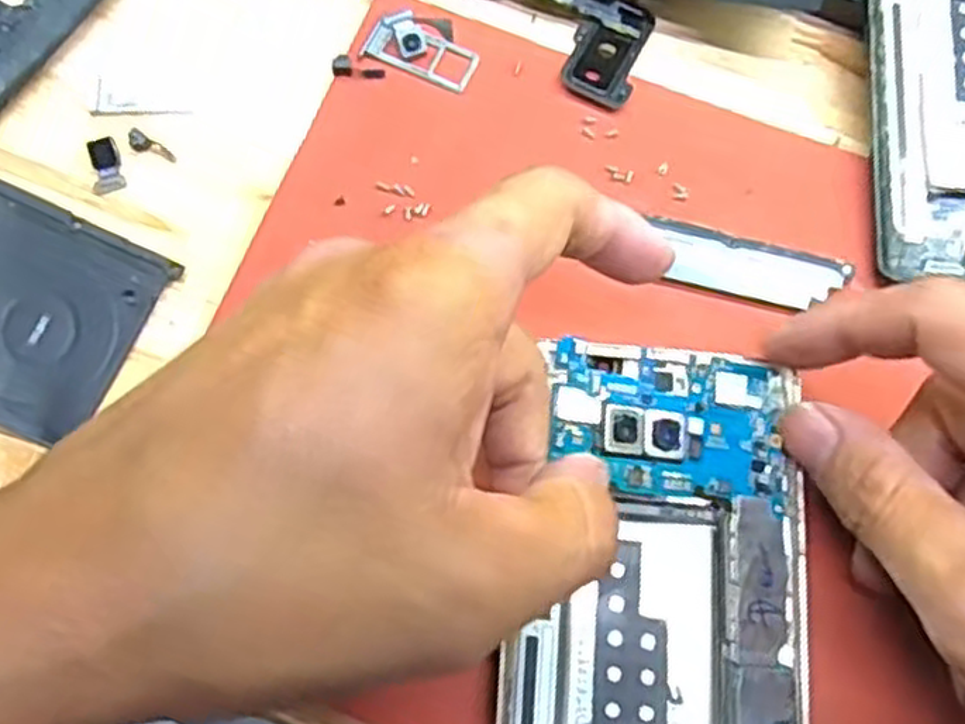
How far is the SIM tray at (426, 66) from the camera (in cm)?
27.8
